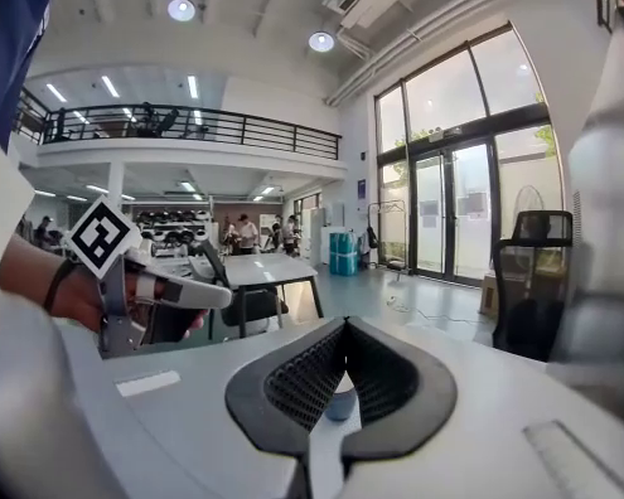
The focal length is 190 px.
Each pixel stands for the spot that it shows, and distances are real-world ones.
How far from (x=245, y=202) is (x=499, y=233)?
7454 mm

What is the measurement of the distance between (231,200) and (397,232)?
19.104 feet

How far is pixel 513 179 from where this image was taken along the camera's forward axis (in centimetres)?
160.6

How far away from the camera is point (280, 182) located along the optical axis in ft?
19.200

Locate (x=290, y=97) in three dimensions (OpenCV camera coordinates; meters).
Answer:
(-0.723, -4.015, 4.201)

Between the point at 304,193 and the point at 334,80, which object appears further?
the point at 304,193

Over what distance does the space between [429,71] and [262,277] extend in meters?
4.670

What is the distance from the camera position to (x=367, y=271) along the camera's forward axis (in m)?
4.068

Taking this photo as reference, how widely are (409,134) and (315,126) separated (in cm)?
260.5

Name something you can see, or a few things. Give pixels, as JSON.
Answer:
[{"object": "cup", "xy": [338, 402]}]

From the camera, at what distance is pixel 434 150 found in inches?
105.22

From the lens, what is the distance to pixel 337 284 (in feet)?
11.258

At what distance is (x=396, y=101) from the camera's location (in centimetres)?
326.0

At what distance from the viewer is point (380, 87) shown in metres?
3.400

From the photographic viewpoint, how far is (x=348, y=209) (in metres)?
4.823

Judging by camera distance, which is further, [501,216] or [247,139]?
[247,139]

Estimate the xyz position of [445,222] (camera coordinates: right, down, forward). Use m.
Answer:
(2.262, -0.424, 2.713)

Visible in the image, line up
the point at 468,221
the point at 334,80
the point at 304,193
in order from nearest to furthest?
the point at 468,221
the point at 334,80
the point at 304,193
